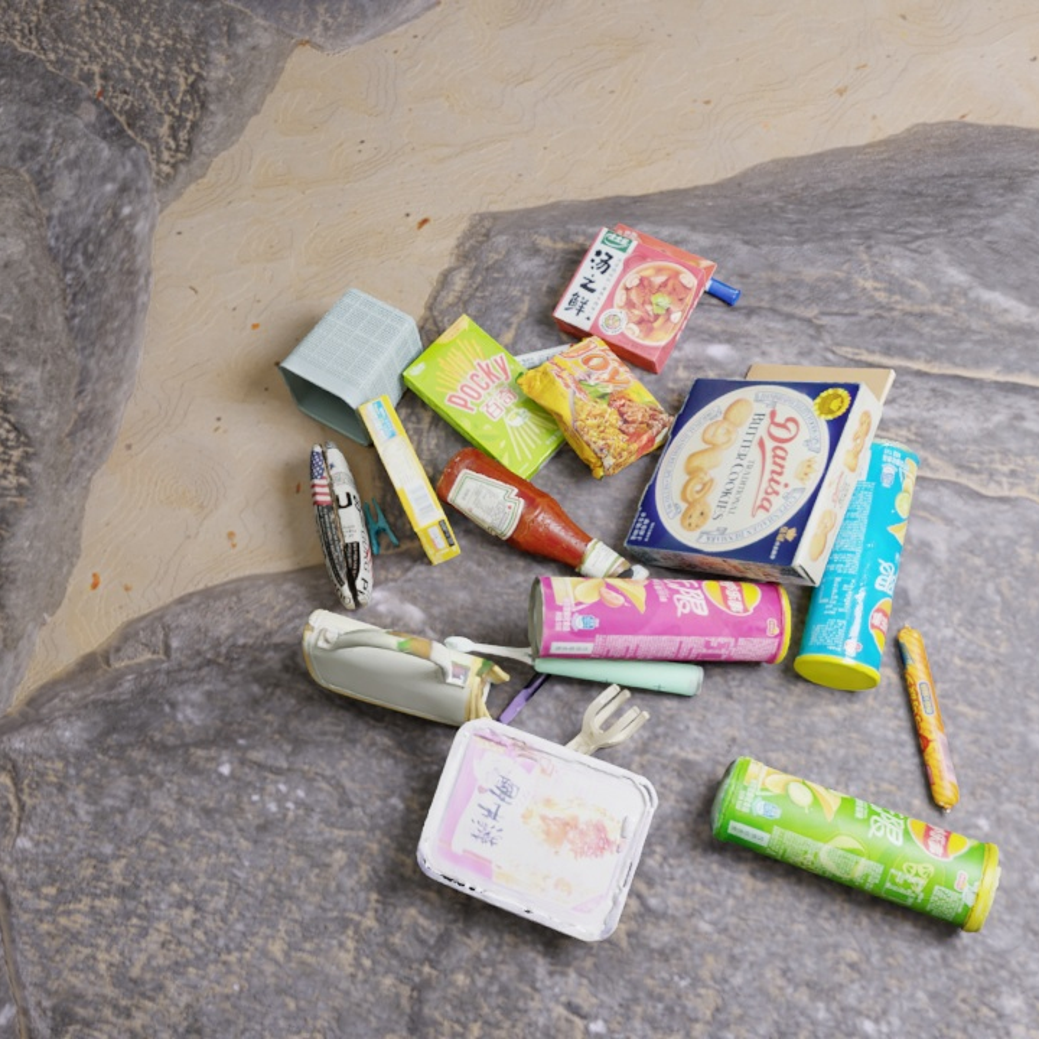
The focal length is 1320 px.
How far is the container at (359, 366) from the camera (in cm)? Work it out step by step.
Edges: (389, 304), (313, 419)
True span across the view ≈ 13.1 cm
Apparent span = √((389 - 313)² + (419 - 304)²) = 138 px
Depth = focal length · true span / apparent span = 1320 · 13.1 / 138 = 125.3 cm
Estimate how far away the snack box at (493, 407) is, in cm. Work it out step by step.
Edges: (429, 345), (553, 454)
True span across the view ≈ 15.6 cm
Apparent span = √((553 - 429)² + (454 - 345)²) = 165 px
Depth = focal length · true span / apparent span = 1320 · 15.6 / 165 = 124.8 cm
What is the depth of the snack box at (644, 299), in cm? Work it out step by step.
Edges: (575, 269), (687, 322)
True span across the view ≈ 11.9 cm
Apparent span = √((687 - 575)² + (322 - 269)²) = 124 px
Depth = focal length · true span / apparent span = 1320 · 11.9 / 124 = 126.7 cm
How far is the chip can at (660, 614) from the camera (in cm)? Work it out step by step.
Edges: (529, 617), (792, 624)
True span across the view ≈ 22.0 cm
Apparent span = √((792 - 529)² + (624 - 617)²) = 263 px
Depth = focal length · true span / apparent span = 1320 · 22.0 / 263 = 110.4 cm
